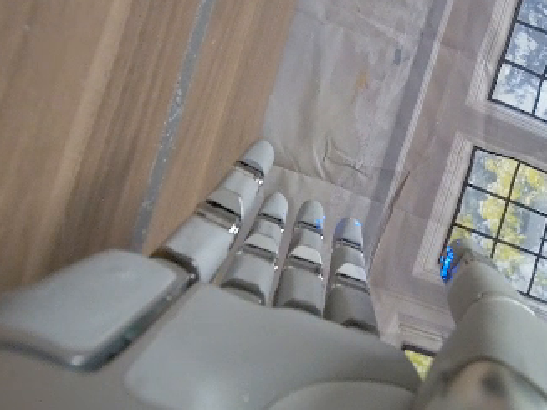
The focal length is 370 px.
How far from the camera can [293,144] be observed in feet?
1.69

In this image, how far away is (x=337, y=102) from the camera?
1.674ft

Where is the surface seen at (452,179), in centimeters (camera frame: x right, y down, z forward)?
(25.0, -3.3, 48.5)

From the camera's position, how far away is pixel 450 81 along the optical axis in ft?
1.62

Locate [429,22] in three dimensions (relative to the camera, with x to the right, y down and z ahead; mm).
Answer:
(219, -235, 500)

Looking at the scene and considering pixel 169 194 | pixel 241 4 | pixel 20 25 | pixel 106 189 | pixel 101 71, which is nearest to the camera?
pixel 20 25

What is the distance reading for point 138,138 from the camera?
21.9cm

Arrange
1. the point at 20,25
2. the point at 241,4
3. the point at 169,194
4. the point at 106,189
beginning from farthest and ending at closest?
the point at 241,4
the point at 169,194
the point at 106,189
the point at 20,25

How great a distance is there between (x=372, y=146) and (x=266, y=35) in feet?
0.63

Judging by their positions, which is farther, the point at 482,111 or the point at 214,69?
the point at 482,111

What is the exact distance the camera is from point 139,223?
0.813ft

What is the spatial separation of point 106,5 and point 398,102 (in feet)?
1.36

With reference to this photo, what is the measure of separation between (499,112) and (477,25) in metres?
0.12

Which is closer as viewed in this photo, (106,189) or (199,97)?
(106,189)

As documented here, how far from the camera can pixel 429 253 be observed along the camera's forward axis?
48.6 cm

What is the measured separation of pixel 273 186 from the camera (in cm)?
51.6

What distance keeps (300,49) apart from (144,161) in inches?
13.87

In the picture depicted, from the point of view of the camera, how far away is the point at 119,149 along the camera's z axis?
20.4cm

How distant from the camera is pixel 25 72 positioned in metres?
0.14

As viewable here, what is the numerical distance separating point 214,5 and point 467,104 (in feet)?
1.25

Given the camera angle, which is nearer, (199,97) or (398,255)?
(199,97)

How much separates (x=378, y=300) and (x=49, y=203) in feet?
1.37

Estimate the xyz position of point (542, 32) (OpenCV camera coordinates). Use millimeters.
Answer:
(382, -227, 480)
